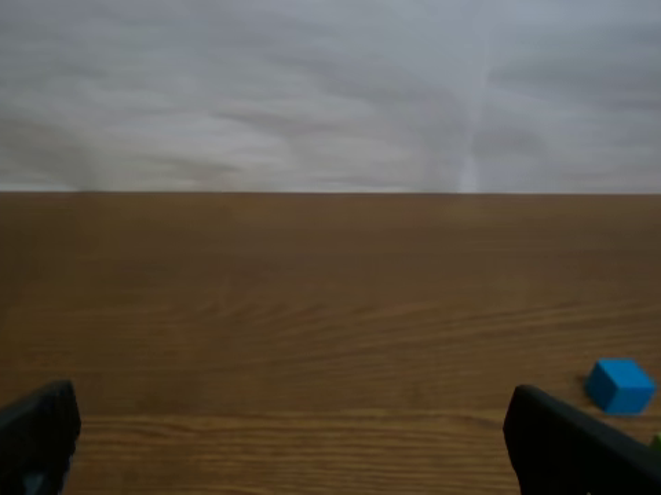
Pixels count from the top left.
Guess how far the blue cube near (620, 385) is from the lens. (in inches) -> Around 12.6 in.
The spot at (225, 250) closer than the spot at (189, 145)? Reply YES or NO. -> YES
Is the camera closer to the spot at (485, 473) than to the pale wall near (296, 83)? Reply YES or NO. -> YES
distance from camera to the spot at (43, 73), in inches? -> Around 20.5 in.
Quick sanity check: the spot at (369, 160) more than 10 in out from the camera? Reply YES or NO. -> YES
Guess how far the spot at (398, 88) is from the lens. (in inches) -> Maybe 23.0 in.
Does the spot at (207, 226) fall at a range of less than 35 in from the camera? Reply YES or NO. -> YES
